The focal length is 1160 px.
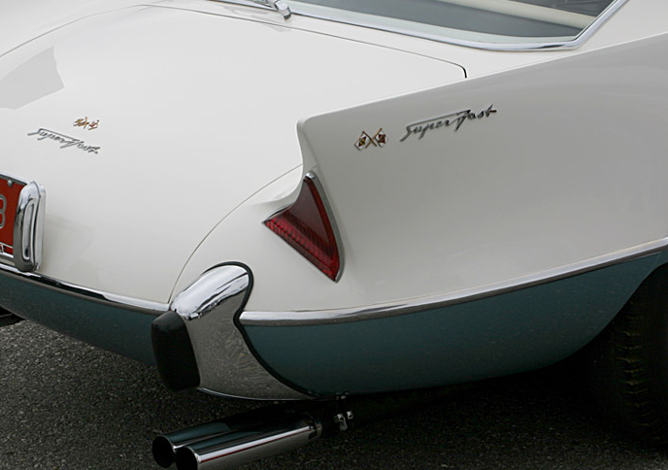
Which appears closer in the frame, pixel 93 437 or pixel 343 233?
pixel 343 233

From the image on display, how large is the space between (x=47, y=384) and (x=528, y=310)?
148 centimetres

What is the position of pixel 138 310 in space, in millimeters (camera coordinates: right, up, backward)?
(-382, -147, -2245)

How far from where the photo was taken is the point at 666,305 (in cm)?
262

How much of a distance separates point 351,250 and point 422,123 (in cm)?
27

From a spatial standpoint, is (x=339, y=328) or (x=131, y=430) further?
(x=131, y=430)

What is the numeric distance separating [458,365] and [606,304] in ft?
1.15

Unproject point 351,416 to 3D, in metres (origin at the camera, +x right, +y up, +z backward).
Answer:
(0.04, -0.38, -2.43)

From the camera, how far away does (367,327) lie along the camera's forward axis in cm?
221

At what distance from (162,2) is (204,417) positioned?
1.15m

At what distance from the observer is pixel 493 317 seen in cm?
231

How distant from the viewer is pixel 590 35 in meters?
2.55

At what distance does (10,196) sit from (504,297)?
41.1 inches

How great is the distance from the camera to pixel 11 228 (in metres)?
2.40

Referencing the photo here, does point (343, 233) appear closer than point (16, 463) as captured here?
Yes

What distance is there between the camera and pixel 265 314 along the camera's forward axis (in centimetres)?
217

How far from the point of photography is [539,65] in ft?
7.50

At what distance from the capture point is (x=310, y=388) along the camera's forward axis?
2340 mm

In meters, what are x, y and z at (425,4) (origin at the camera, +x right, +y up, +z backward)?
(0.23, 0.57, -2.86)

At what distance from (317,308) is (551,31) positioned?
3.11 ft

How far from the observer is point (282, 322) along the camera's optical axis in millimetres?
2178
